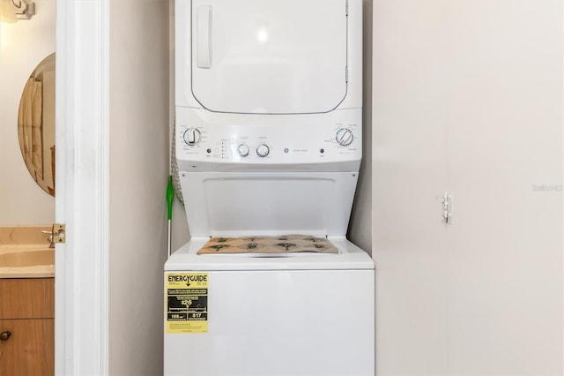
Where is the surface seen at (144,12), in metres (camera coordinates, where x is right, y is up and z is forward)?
(-0.59, 0.75, 1.50)

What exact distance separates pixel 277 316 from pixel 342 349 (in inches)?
10.1

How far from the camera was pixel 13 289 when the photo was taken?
147 centimetres

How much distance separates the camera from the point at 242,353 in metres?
1.21

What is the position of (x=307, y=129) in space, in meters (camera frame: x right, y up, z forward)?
(0.10, 0.24, 1.45)

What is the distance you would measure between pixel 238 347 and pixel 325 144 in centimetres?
83

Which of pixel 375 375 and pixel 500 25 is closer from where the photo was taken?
pixel 500 25

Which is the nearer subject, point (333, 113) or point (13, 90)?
point (333, 113)

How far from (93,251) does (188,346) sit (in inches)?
17.5

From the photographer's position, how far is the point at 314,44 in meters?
1.44

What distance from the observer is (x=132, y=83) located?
1.34 meters

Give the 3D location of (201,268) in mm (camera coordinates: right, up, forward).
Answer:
(-277, -277, 1204)

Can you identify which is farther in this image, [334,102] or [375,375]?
[334,102]

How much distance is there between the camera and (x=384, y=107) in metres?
1.18

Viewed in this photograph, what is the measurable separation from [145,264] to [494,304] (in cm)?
134

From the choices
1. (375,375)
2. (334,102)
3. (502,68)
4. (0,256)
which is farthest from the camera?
(0,256)

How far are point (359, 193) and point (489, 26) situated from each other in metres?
1.07

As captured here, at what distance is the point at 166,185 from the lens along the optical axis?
1.83m

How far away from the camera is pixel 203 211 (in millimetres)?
1606

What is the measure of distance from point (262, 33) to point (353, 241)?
1.03 meters

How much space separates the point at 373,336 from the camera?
4.02 feet

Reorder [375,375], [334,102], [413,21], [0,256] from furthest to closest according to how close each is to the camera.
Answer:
[0,256]
[334,102]
[375,375]
[413,21]

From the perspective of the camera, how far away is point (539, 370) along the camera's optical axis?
20.4 inches
